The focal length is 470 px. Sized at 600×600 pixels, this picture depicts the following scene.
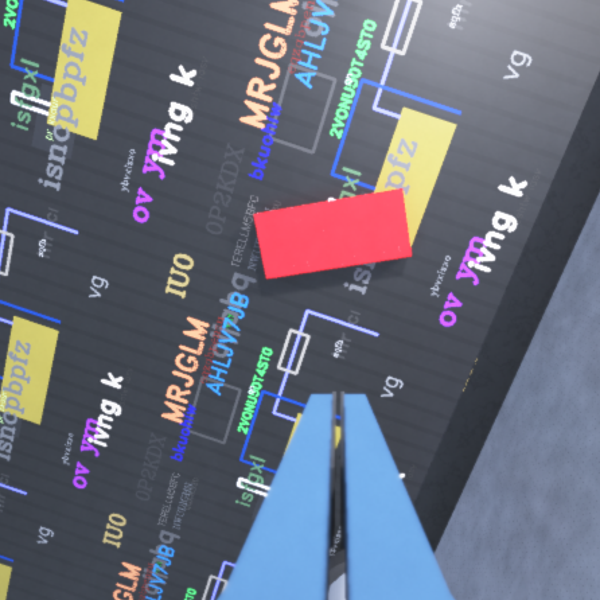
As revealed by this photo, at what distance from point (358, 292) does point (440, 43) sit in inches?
8.14

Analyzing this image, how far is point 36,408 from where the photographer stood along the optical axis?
0.48m

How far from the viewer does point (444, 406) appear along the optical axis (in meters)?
0.42

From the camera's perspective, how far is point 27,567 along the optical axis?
0.53 metres

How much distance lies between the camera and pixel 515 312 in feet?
3.64

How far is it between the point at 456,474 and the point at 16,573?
1010mm

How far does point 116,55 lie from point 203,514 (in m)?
0.43

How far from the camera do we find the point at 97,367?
0.46 metres

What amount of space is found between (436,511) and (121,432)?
3.446 feet

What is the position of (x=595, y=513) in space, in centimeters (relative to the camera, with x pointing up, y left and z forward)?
(-33.0, -45.7, 71.3)

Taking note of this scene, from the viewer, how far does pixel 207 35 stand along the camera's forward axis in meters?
0.38

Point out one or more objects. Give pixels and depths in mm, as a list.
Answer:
- box (334, 234): 378 mm

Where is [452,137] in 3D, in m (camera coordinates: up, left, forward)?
(0.130, -0.122, 0.371)

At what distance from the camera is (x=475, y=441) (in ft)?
3.94

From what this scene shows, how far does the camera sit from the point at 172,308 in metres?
0.44
